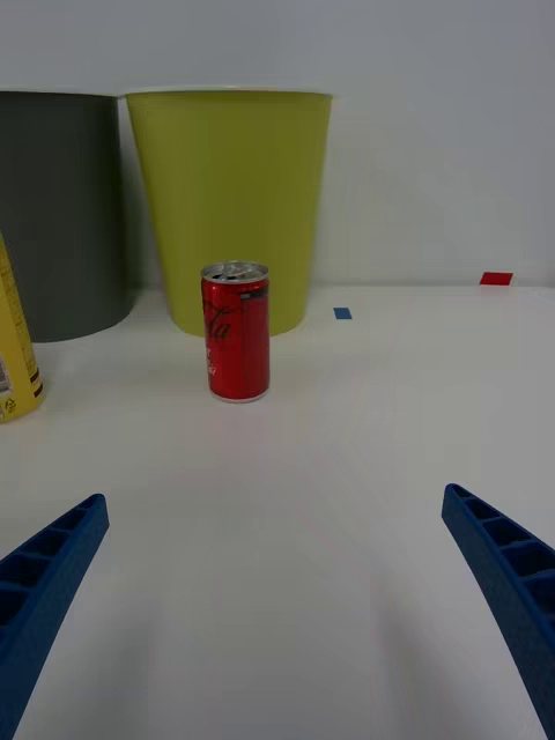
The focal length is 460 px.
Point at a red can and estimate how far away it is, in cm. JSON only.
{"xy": [235, 332], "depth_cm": 34.1}
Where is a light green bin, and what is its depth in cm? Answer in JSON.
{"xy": [226, 205], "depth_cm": 40.3}
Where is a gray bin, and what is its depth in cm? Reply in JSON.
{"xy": [58, 214], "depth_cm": 41.7}
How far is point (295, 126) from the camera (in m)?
0.380
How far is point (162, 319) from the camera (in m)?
0.528
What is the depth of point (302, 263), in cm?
47.5
